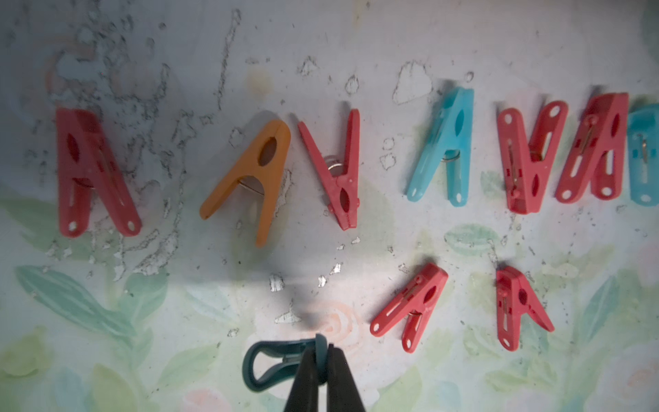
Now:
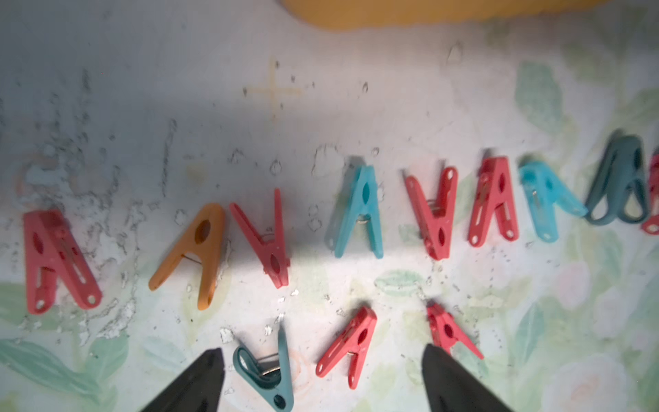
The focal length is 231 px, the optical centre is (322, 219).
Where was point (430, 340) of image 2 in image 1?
[494, 307]
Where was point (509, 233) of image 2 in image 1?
[605, 191]
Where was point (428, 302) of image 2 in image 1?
[499, 264]
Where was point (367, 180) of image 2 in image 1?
[462, 106]
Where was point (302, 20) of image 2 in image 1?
out of view
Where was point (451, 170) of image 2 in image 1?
[557, 106]
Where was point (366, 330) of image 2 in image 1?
[434, 287]
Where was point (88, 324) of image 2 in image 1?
[124, 257]
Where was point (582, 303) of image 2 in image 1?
out of view
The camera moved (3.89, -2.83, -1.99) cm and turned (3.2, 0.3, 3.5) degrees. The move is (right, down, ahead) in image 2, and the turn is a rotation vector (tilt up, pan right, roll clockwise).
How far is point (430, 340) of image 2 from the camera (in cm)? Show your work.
In image 1: (494, 307)
Lens distortion: small, but non-square pixels can throw off triangulation
Depth by eye ~ 17.8 cm
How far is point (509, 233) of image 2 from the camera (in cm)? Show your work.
In image 1: (605, 191)
Lens distortion: small
Without the rotation = (605, 191) rotated by (-3.2, -0.3, -3.5) degrees = (598, 187)
Shift in x = 598 - 509 = 89 px
Pixels from centre = 598 - 322 = 276 px
Depth = (focal length * move right - pixels from centre * move ahead) / shift = (231 * 3.89 - 276 * (-1.99)) / 89 = (898.59 - (-549.24)) / 89 = 1447.83 / 89 = 16.3 cm
